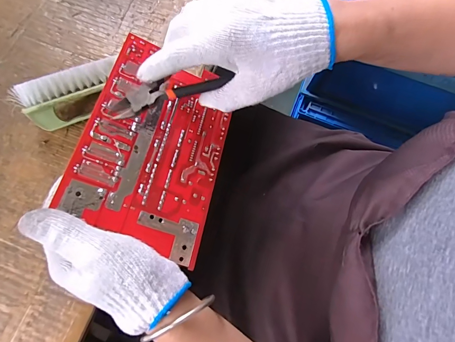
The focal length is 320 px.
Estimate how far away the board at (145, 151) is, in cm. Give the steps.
Edges: (157, 46), (78, 218)
Actual size ≈ 17.9 cm
Size in the image = √((157 - 78)² + (218 - 46)²) = 189 px
Distance = focal length · actual size / size in the image = 320 · 17.9 / 189 = 30.3 cm
